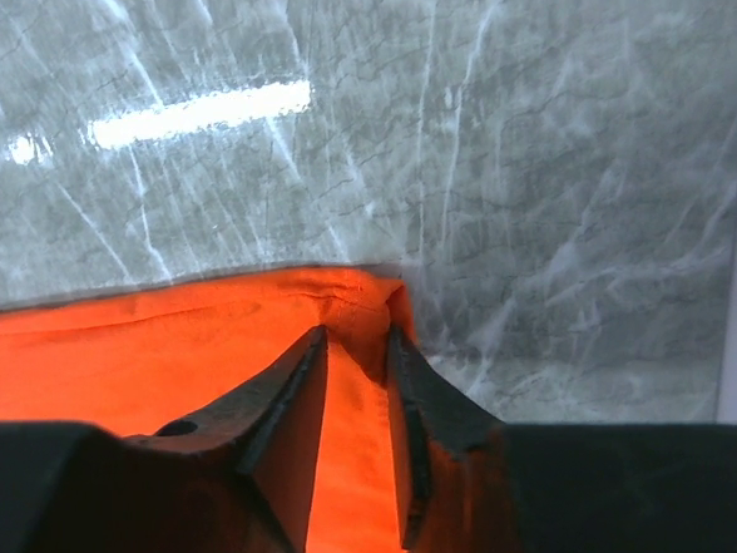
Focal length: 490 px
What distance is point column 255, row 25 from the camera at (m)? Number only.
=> 0.12
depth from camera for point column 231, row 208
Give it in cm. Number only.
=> 15
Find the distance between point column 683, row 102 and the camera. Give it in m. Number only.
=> 0.11
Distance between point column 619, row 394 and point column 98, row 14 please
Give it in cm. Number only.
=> 18
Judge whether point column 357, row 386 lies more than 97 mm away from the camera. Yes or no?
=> yes
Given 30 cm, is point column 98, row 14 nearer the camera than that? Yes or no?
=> yes
